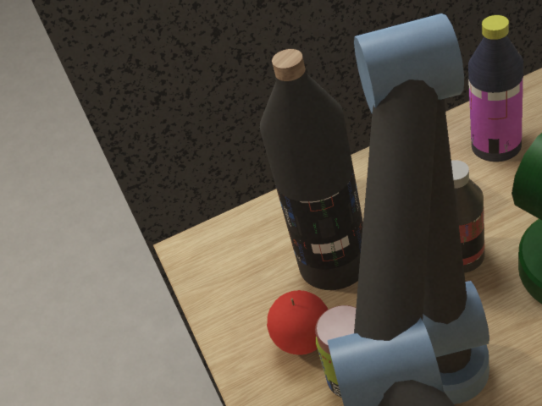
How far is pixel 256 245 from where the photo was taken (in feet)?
3.460

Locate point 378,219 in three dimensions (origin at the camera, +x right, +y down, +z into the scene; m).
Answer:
(0.079, 0.012, 0.601)

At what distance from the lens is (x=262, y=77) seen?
123.3 cm

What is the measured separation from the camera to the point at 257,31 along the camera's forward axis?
1179 mm

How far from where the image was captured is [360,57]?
2.098ft

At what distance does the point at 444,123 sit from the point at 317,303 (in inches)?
12.13

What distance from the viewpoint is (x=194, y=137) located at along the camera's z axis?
4.104 feet

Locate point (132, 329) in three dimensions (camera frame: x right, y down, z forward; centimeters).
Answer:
(-36.3, 33.2, 214.5)

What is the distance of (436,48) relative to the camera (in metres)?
0.611

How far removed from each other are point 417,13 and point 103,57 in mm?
494

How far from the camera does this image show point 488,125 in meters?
1.031

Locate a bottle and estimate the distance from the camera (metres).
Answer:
(313, 175), 0.844 metres

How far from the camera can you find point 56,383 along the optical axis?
2.073m

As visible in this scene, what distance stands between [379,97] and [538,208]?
0.297 m

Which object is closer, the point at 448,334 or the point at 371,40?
the point at 371,40

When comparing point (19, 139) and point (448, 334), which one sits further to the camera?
point (19, 139)

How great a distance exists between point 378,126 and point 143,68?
23.51 inches

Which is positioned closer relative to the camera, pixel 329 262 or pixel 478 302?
pixel 478 302
